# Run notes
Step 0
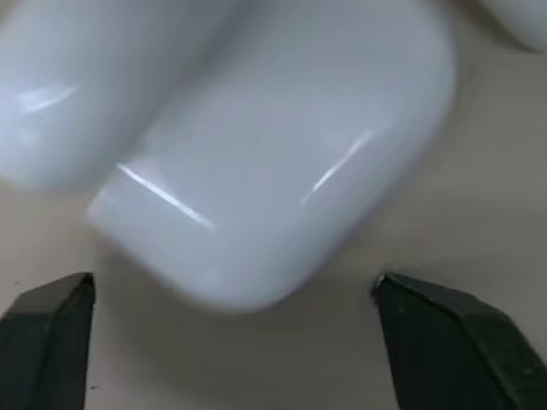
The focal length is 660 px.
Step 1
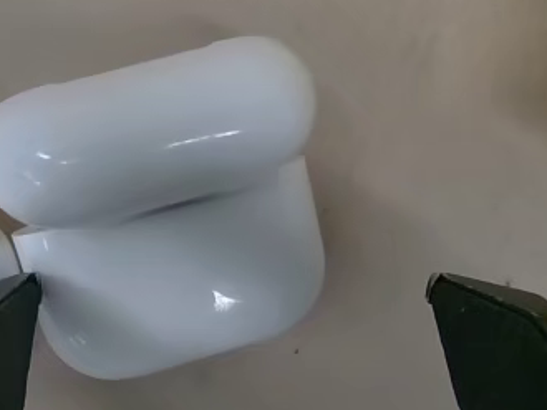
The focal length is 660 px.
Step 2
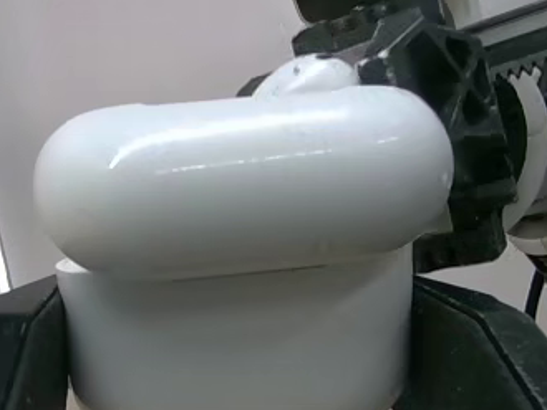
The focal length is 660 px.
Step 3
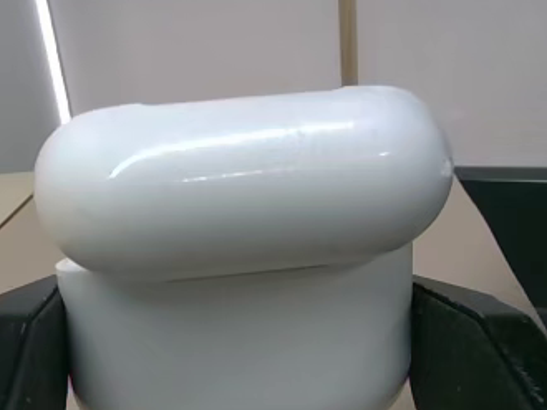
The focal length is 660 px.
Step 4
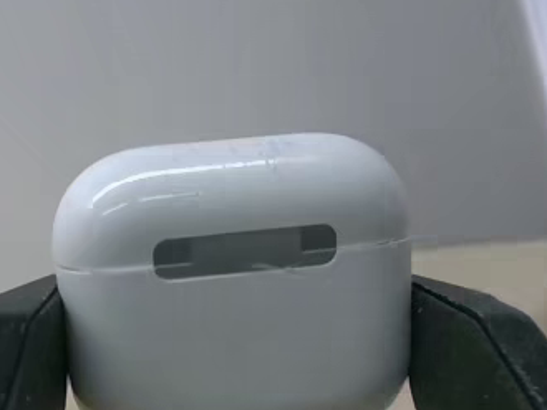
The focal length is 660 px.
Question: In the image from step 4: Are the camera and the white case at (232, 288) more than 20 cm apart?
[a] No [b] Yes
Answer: [a]

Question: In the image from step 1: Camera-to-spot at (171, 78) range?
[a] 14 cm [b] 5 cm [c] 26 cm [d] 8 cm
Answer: [d]

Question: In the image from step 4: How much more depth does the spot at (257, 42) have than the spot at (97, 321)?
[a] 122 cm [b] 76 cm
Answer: [b]

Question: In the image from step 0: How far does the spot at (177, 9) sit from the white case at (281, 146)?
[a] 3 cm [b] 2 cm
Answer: [b]

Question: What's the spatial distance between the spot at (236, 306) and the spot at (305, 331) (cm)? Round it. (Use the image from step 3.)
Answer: 1 cm

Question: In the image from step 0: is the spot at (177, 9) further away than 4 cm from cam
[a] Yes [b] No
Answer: [a]

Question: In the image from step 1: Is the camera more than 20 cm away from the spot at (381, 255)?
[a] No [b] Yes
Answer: [a]

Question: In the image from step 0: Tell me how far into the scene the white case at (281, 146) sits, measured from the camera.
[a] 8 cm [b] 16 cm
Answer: [a]

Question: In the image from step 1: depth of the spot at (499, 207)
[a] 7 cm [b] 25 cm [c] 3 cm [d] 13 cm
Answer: [d]

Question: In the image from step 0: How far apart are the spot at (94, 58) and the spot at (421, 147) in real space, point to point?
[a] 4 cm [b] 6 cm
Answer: [a]

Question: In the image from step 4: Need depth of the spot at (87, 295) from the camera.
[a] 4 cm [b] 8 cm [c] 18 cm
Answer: [b]

